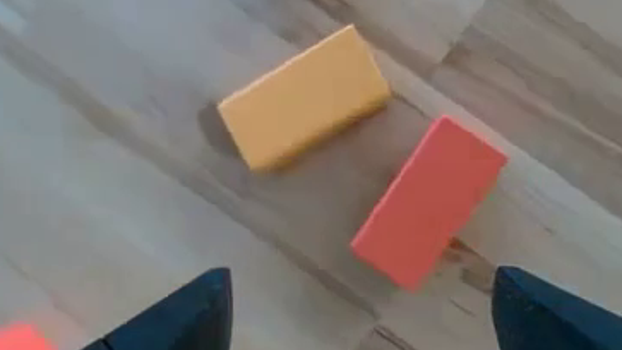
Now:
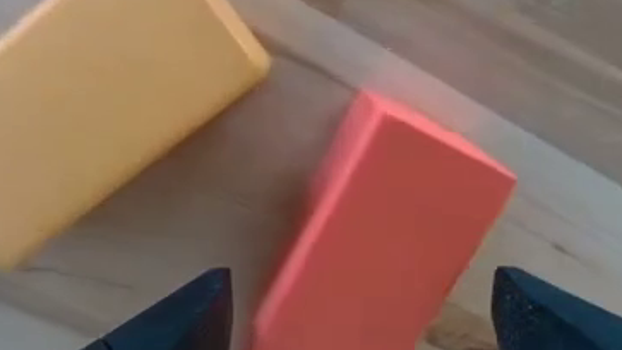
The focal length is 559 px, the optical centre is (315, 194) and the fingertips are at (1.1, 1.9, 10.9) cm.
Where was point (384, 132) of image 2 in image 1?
[442, 125]
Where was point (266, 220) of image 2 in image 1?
[374, 186]
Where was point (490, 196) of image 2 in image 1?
[492, 163]
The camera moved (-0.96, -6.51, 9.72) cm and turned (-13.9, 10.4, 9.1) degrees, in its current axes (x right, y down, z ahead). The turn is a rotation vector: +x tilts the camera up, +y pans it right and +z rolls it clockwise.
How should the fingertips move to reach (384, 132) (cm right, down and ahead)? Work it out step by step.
In image 1: (442, 125)
Lens distortion: small
Corrected for the turn = (442, 125) rotated by (13.9, -10.4, -9.1) degrees = (319, -29)
Disparity in y = -29 - 132 = -161 px
Pixels from centre = -29 - 194 = -223 px
Depth = (focal length * move down - pixels from centre * move ahead) / disparity = (559 * (-6.51) - (-223) * 9.72) / (-161) = (-3639.09 - (-2167.56)) / (-161) = -1471.53 / (-161) = 9.1 cm
Right of the camera = (x - centre x) * depth / focal length = (384 - 315) * 9.1 / 559 = 1.1 cm
Down from the camera = (y - centre y) * depth / focal length = (132 - 194) * 9.1 / 559 = -1.0 cm
From the fingertips = (right, down, depth) - fingertips = (1.1, -1.0, 9.1) - (1.1, 1.9, 10.9) = (0.0, -2.9, -1.8) cm
Between the fingers? no
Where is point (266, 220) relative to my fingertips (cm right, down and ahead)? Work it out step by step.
In image 1: (374, 186)
Lens distortion: small
Corrected for the turn = (374, 186) rotated by (13.9, -10.4, -9.1) degrees = (259, 46)
Disparity in y = 46 - 220 = -174 px
Pixels from centre = 46 - 194 = -148 px
Depth = (focal length * move down - pixels from centre * move ahead) / disparity = (559 * (-6.51) - (-148) * 9.72) / (-174) = (-3639.09 - (-1438.56)) / (-174) = -2200.53 / (-174) = 12.6 cm
Right of the camera = (x - centre x) * depth / focal length = (266 - 315) * 12.6 / 559 = -1.1 cm
Down from the camera = (y - centre y) * depth / focal length = (220 - 194) * 12.6 / 559 = 0.6 cm
From the fingertips = (right, down, depth) - fingertips = (-1.1, 0.6, 12.6) - (1.1, 1.9, 10.9) = (-2.2, -1.3, 1.7) cm
Between the fingers? no
